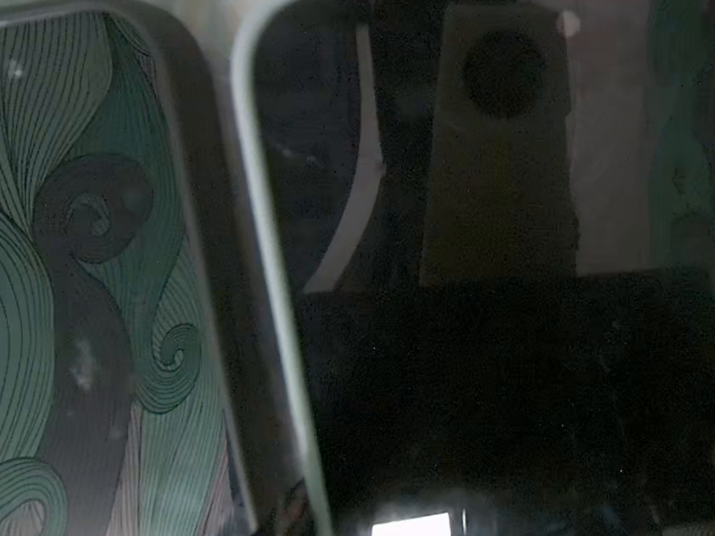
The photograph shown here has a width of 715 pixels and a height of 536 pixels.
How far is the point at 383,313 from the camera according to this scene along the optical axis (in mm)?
94

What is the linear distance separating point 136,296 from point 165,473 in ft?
0.10

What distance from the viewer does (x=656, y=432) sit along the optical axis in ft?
0.27

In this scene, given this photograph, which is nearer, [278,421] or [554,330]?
[554,330]

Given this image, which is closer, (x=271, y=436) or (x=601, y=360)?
(x=601, y=360)

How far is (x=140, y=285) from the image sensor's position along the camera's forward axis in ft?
0.39

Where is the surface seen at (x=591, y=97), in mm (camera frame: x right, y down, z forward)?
(34, -23, 77)

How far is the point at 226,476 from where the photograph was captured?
121mm

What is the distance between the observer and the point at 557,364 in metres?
0.09

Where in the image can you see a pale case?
(516, 297)

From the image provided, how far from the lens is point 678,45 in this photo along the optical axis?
0.07 meters

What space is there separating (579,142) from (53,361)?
0.10 m

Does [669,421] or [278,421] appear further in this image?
[278,421]

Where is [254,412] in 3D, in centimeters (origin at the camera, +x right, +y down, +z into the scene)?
(-1.6, 2.4, 12.0)

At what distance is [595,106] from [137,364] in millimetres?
91

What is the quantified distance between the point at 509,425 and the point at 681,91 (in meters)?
0.06

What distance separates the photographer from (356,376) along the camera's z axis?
0.10 metres

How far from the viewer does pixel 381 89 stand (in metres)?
0.09
